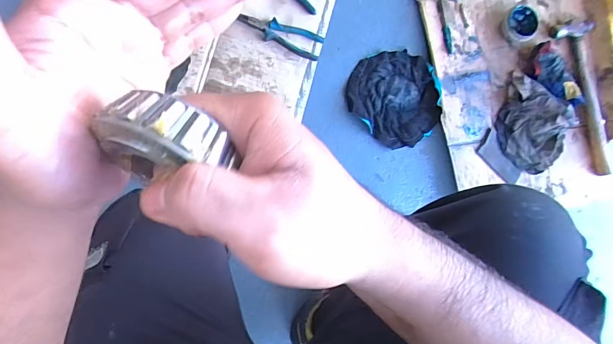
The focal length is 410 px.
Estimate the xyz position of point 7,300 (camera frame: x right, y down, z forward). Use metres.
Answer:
(-0.136, 0.058, 0.186)

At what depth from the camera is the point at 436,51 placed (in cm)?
84.6

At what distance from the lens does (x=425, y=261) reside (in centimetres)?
19.3

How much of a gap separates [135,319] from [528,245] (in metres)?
0.41

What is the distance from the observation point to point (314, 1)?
2.660 ft

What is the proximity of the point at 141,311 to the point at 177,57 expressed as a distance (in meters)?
0.35

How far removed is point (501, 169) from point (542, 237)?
592 mm

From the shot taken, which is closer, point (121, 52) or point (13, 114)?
point (13, 114)

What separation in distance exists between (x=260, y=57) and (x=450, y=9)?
1.391ft

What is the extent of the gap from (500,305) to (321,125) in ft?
1.93

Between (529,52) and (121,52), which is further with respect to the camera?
(529,52)

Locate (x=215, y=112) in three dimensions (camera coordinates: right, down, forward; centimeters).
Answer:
(-3.7, -2.5, 16.9)

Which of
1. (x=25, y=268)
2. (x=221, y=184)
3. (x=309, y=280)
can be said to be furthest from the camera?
(x=25, y=268)

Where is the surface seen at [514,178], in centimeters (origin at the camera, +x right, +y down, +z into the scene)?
(44.3, 1.3, 87.0)

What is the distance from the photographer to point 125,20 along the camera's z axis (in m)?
0.19

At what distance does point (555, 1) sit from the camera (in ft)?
3.12

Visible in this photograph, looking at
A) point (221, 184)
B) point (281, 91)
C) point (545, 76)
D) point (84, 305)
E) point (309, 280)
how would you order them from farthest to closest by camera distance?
point (545, 76)
point (281, 91)
point (84, 305)
point (309, 280)
point (221, 184)

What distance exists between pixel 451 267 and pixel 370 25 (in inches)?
28.52

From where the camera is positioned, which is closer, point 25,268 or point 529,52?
point 25,268

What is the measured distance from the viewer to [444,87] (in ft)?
2.72

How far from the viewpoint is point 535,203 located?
33.9 cm

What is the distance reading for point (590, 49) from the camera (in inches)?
36.95

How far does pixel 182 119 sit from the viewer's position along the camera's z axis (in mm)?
160
